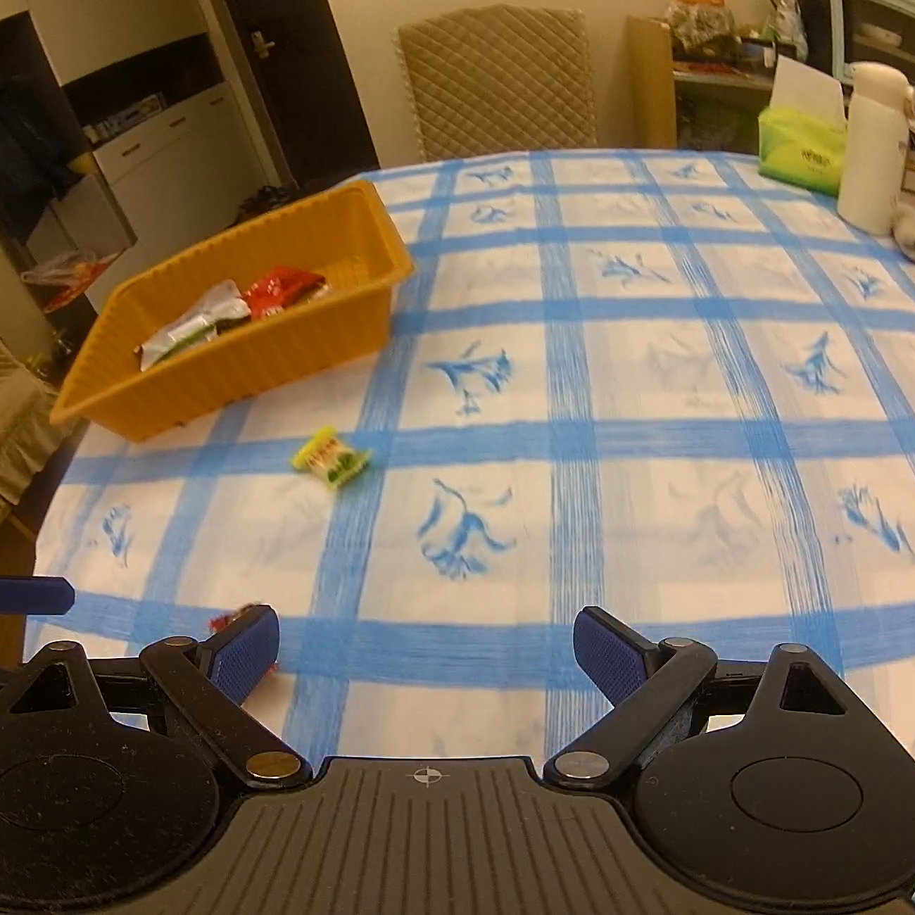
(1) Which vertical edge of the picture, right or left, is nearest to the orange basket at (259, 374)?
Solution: Left.
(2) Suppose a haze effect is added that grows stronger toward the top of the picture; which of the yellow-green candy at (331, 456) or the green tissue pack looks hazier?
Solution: The green tissue pack.
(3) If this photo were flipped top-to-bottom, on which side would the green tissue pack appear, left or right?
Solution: Right.
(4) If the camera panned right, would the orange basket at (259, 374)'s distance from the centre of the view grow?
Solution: Yes.
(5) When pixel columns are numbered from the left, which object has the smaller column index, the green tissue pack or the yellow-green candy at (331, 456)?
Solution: The yellow-green candy.
